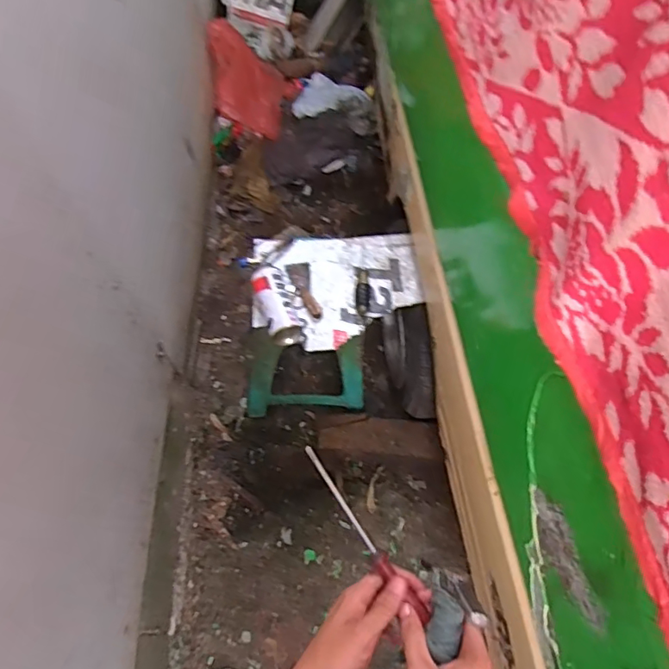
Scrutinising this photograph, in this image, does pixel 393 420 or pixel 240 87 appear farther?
pixel 240 87

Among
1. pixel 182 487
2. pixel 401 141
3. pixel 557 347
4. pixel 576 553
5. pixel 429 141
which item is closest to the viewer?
pixel 557 347

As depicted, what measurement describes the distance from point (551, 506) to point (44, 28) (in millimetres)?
973

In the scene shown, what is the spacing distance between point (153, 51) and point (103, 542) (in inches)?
42.31

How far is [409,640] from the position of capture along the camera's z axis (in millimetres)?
435

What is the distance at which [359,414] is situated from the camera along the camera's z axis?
4.758 ft

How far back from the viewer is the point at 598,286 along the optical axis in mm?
449

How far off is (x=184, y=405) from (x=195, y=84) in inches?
37.02

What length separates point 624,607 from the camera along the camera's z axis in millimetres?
464

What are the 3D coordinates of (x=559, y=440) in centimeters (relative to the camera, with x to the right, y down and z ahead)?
(24.4, 11.5, 55.6)

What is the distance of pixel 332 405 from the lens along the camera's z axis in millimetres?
1429

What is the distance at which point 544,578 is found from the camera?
2.044 ft

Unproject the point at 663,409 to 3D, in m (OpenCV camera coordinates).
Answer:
(0.252, 0.057, 0.392)

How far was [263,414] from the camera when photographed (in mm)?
1460

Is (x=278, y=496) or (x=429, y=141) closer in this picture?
(x=278, y=496)

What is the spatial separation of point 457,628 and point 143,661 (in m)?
0.879

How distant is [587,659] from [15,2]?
1097mm

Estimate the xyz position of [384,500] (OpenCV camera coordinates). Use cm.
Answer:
(13.2, 44.0, 136.1)

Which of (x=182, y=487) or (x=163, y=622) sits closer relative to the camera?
(x=163, y=622)

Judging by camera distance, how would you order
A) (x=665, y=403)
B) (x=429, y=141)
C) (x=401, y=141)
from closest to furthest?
1. (x=665, y=403)
2. (x=401, y=141)
3. (x=429, y=141)

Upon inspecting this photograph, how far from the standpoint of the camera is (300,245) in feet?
3.861

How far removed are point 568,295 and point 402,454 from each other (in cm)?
97.4

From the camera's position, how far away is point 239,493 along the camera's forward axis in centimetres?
137.3
